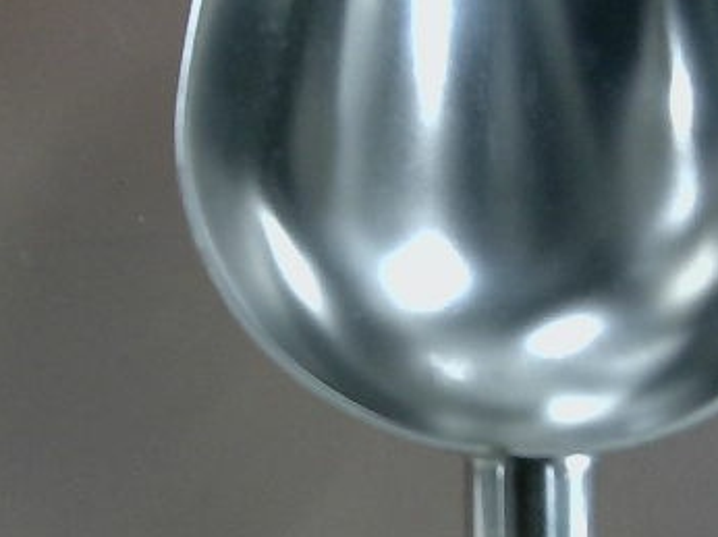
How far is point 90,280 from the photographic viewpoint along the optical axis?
1.007ft

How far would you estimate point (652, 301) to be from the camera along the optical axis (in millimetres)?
142

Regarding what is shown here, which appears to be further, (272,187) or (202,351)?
(202,351)

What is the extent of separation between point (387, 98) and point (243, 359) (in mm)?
163

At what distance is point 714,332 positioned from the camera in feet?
0.462

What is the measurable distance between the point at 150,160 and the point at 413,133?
17.7 cm

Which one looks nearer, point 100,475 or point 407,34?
point 407,34

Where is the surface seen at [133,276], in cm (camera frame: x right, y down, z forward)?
(-6.9, 0.3, 30.6)

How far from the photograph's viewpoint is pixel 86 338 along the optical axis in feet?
0.999

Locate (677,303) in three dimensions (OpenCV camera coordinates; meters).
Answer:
(0.048, 0.005, 0.142)

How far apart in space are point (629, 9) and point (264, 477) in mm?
192

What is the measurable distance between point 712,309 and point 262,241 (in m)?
0.070

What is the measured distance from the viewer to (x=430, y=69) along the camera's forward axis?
0.151 metres

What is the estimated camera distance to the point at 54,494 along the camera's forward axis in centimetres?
29.9

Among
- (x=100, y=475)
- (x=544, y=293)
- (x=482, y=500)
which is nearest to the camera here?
(x=482, y=500)

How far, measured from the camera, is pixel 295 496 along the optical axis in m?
0.293

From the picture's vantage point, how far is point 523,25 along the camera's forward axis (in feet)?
0.492

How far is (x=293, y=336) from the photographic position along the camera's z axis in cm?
14.7

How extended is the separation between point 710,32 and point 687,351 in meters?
0.051

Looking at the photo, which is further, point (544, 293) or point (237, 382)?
point (237, 382)

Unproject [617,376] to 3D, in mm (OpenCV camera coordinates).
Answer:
(38, 16, 139)

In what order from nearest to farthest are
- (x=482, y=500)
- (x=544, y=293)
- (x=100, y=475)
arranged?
(x=482, y=500) → (x=544, y=293) → (x=100, y=475)
